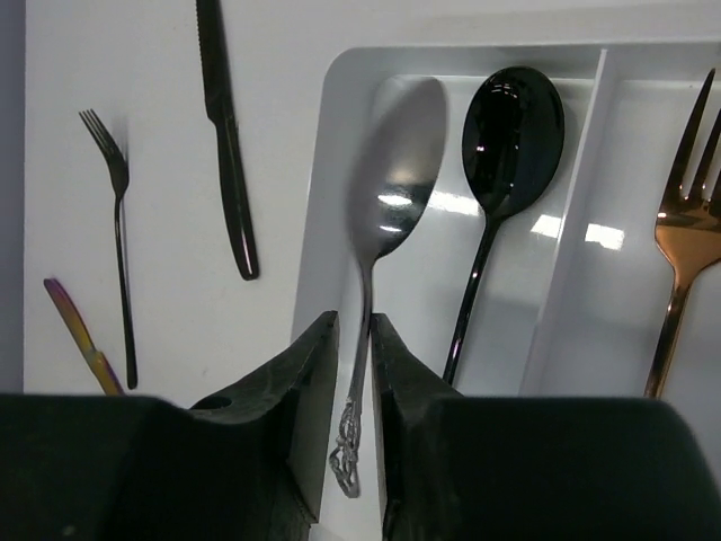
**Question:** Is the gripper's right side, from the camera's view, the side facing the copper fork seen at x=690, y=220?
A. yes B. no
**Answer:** A

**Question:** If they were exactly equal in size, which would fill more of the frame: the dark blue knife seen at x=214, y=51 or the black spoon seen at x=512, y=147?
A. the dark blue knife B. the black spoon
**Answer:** B

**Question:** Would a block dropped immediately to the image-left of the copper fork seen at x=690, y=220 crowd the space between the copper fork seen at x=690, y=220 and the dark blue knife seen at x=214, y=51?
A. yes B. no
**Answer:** A

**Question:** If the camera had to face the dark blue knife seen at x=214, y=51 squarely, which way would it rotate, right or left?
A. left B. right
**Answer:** A

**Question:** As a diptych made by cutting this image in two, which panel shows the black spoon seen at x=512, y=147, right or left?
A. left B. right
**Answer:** B

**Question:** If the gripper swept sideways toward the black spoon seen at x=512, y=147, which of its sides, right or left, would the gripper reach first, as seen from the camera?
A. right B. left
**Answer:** B

